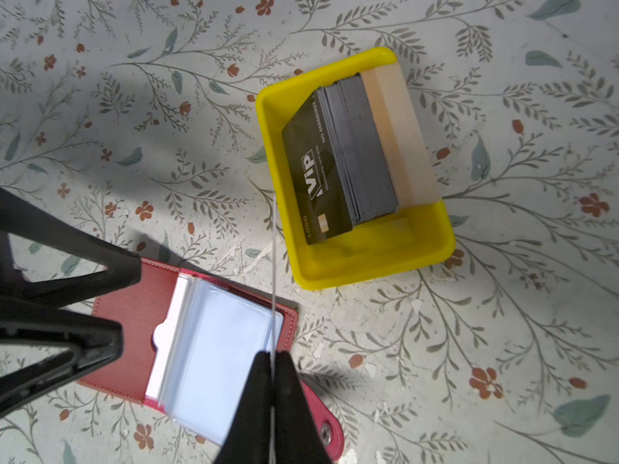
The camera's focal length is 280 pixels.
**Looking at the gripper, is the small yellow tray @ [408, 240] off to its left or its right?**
Right.

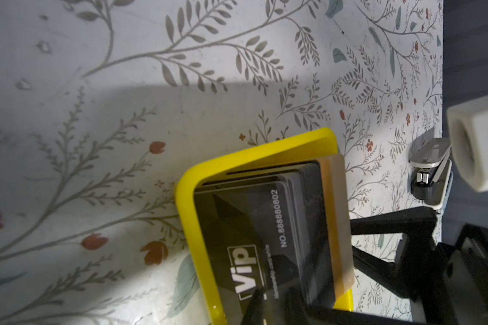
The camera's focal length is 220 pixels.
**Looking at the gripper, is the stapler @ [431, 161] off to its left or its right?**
Right.

